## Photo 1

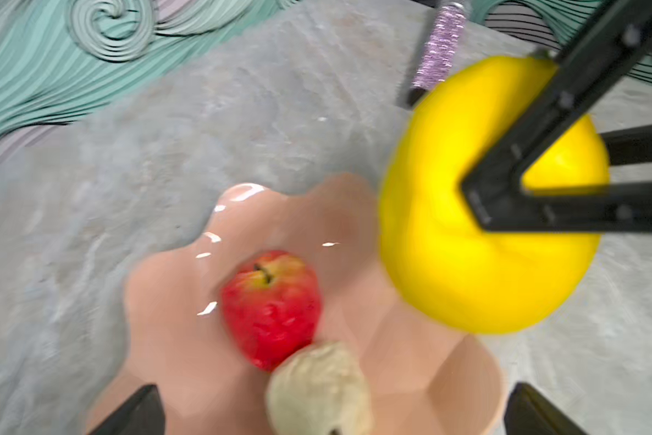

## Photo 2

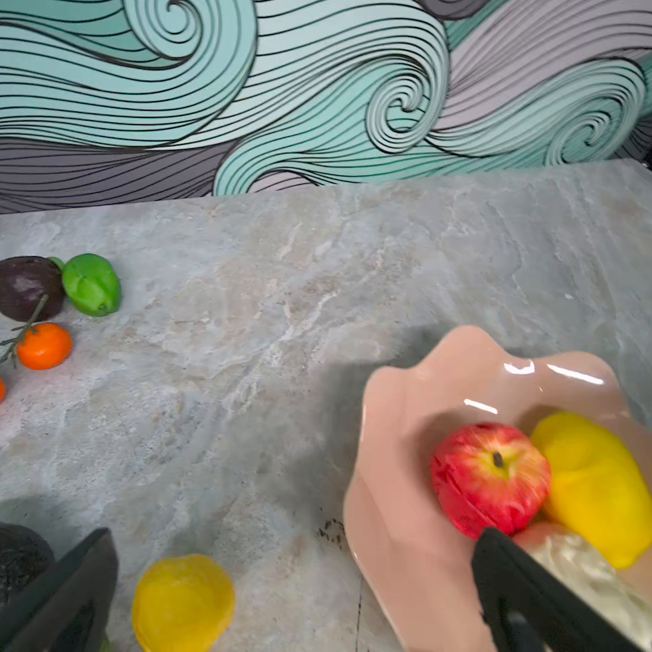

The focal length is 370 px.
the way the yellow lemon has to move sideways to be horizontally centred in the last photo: right.
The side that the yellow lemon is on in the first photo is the right.
